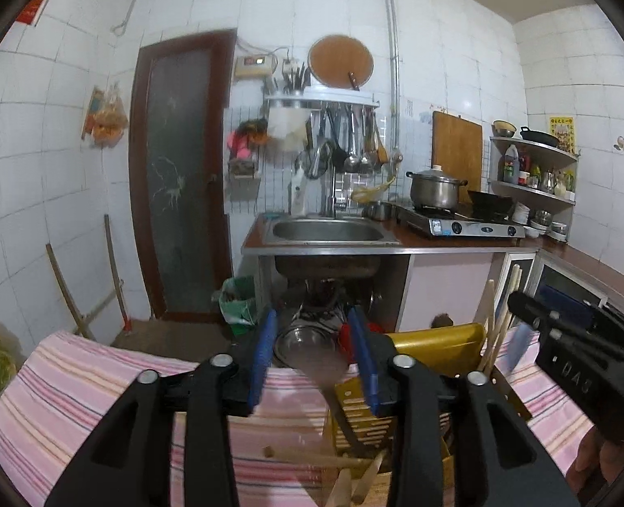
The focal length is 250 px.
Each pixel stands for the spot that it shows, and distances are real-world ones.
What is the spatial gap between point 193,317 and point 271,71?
1601mm

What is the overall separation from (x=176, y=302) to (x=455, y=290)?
1694 millimetres

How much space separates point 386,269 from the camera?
3.563ft

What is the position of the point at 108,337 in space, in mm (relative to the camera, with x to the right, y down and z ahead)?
(-1329, 551, 1176)

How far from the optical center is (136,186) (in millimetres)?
1230

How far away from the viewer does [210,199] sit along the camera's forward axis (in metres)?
1.32

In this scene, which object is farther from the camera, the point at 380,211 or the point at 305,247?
the point at 380,211

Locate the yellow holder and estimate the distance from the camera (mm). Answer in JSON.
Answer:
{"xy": [438, 347], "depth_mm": 155}

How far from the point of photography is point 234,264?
1.45 metres

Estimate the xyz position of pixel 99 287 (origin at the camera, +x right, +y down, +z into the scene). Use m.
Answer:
(-1.342, 0.216, 1.160)

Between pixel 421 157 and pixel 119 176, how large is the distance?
6.149 ft

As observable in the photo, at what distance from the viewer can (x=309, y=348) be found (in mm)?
1137

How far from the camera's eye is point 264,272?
946 mm

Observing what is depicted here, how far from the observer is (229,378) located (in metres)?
0.07

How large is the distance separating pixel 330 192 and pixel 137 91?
136.9 centimetres

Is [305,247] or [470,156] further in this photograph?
[470,156]

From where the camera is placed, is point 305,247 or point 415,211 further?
point 415,211

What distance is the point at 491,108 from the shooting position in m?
1.25
